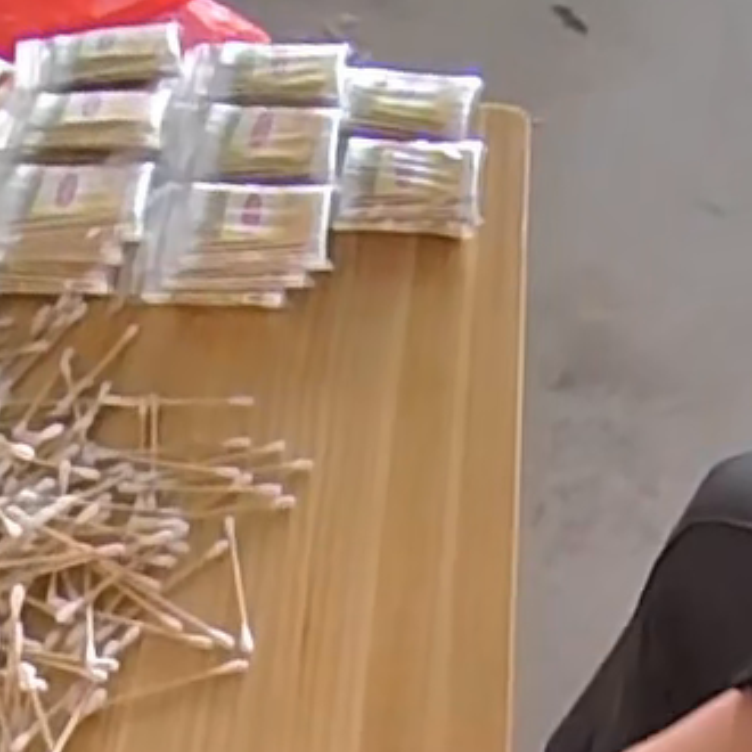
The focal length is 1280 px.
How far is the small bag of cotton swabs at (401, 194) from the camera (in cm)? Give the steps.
Edge pixels: (335, 190), (481, 190)
True size: about 8.3 cm
Size in the image = 481 - 335 = 146 px
Distance = focal length * true size / size in the image = 1280 * 8.3 / 146 = 72.8 cm
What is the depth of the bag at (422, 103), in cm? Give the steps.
Edge pixels: (344, 97), (477, 109)
True size: about 7.9 cm
Size in the image = sqrt((477 - 344)^2 + (109 - 97)^2) = 134 px
Distance = focal length * true size / size in the image = 1280 * 7.9 / 134 = 75.5 cm
